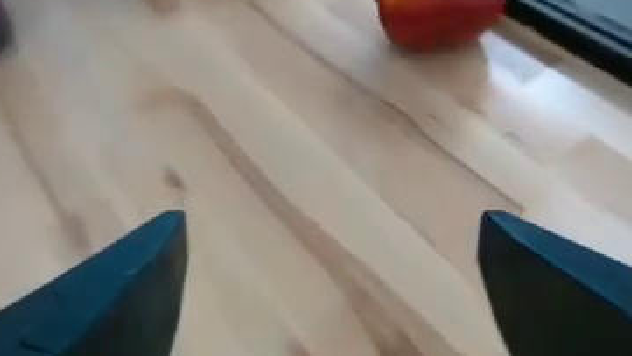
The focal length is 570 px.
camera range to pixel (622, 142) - 35.2cm.
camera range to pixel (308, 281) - 31.1cm.
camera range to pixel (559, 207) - 32.7cm.
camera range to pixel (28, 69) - 45.3cm.
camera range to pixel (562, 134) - 36.0cm.
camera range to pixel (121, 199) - 35.8cm.
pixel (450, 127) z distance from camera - 37.2cm.
